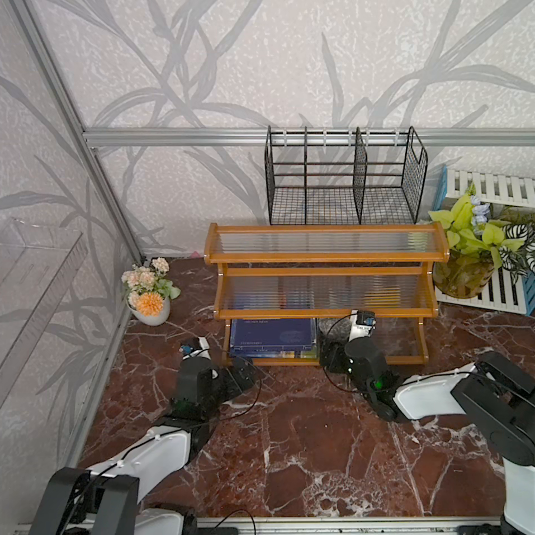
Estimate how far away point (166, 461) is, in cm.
57.5
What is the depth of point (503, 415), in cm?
51.6
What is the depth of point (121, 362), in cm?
100.9
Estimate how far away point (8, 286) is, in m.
0.759
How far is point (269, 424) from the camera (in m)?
0.907
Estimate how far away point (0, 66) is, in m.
0.743
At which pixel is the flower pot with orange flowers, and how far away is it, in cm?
(149, 295), 99.7 cm
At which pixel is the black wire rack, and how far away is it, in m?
(315, 175), 1.071 m
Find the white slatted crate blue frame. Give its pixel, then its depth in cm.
(505, 195), 98.7 cm
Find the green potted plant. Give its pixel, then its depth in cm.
(468, 267), 107.3 cm
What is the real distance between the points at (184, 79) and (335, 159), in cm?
38.6
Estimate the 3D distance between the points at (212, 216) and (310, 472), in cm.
72.5
